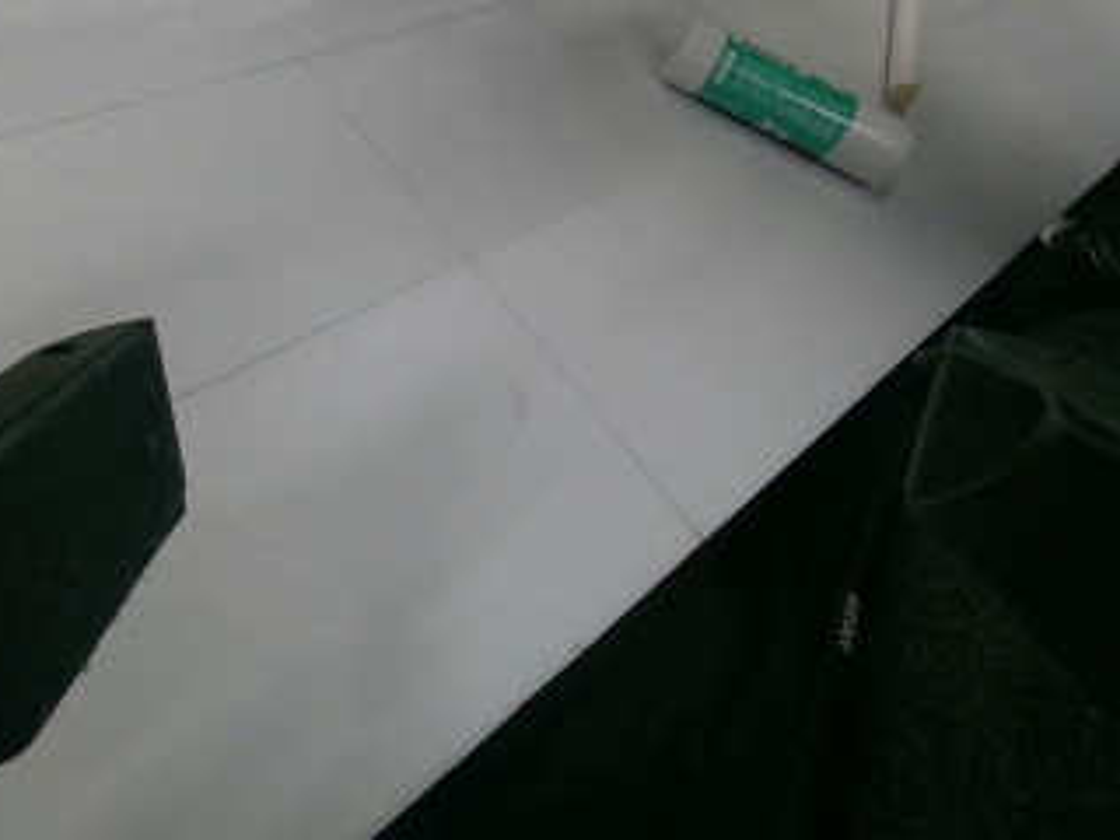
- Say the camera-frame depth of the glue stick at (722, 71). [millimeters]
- 282 millimeters
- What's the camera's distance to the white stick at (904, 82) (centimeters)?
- 33.3 centimeters
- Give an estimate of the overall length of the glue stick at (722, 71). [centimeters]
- 9.6 centimeters
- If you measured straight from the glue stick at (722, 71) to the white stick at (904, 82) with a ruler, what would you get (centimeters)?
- 11.0 centimeters
